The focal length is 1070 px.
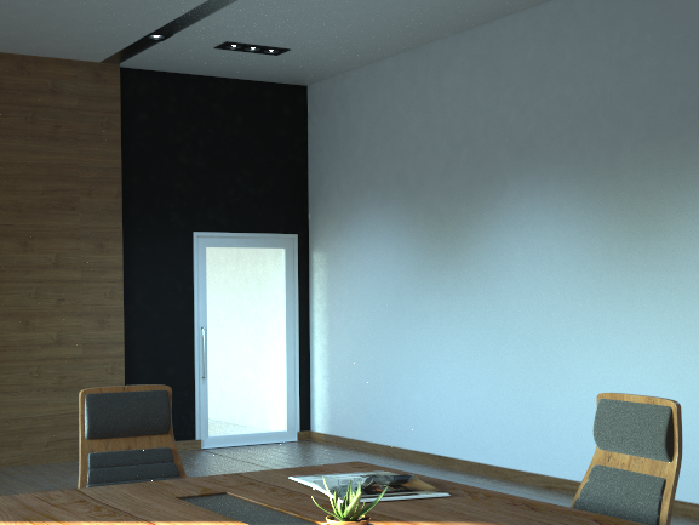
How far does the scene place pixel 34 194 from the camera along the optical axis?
9595 millimetres

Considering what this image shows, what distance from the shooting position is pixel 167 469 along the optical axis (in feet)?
14.1

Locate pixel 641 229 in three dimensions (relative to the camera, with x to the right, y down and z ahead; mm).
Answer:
(2008, -217, 7684)

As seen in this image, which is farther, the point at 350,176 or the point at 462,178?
the point at 350,176

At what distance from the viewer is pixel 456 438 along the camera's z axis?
9.29 m

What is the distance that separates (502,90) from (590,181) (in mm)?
1249

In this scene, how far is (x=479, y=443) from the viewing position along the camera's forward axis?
9038 millimetres

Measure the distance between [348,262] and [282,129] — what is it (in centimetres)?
161

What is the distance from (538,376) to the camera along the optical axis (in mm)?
8477

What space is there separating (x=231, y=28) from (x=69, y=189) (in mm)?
2202

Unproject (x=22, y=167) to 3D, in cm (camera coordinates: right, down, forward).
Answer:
(-295, -86, 954)

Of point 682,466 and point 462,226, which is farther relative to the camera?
point 462,226

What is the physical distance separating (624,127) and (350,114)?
137 inches

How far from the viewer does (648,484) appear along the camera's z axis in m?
3.65

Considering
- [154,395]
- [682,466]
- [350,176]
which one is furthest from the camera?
[350,176]

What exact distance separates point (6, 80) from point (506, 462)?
5.47 metres

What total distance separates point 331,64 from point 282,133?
1074 mm

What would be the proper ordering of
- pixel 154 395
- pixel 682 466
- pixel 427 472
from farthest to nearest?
pixel 427 472
pixel 682 466
pixel 154 395

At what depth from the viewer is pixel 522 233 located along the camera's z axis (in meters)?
8.66

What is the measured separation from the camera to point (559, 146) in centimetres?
836

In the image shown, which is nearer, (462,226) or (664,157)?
(664,157)

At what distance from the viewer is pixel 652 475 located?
367 centimetres

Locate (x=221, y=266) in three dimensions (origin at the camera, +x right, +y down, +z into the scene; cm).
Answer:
(-129, 4, 1077)
